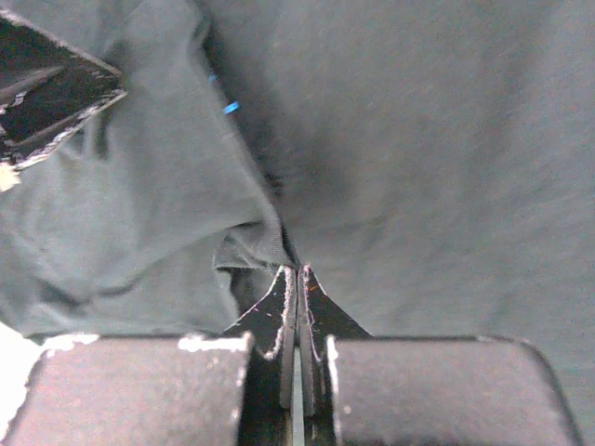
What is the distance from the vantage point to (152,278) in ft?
0.734

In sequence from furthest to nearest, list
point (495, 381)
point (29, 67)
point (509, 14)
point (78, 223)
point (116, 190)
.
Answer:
point (78, 223) → point (116, 190) → point (29, 67) → point (509, 14) → point (495, 381)

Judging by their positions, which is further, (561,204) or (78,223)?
(78,223)

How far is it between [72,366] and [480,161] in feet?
0.498

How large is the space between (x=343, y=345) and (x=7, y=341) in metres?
0.390

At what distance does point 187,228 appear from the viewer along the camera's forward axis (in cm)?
20.6

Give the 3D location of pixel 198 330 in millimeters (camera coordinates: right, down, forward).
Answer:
(-62, 63, 220)

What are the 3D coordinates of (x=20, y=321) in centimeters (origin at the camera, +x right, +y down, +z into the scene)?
(-21.7, 7.3, 27.8)

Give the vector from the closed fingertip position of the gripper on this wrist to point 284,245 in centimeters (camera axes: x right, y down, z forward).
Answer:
(-0.7, -1.0, 2.7)

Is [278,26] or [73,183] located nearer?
[278,26]

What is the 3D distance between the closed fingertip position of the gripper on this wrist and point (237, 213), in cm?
6.0

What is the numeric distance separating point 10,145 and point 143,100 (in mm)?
71

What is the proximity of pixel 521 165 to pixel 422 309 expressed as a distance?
0.244 feet

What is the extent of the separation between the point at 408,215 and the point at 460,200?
22mm

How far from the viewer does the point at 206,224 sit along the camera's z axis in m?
0.201

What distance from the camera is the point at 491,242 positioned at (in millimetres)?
151

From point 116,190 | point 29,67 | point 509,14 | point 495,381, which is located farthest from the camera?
point 116,190

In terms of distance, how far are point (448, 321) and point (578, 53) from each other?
115 millimetres

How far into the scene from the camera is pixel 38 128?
162 mm

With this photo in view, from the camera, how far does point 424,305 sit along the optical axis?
16.8cm

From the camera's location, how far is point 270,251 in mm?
176

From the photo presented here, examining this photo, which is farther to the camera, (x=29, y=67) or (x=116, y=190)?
(x=116, y=190)

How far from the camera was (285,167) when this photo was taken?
0.590 ft

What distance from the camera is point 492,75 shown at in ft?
0.453

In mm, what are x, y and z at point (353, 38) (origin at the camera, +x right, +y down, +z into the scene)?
(22, -80, 154)

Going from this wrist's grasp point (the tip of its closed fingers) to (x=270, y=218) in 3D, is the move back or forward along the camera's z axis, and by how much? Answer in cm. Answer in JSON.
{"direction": "forward", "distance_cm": 3.3}

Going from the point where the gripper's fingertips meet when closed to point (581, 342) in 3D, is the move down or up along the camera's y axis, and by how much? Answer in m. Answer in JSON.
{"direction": "down", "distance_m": 0.028}
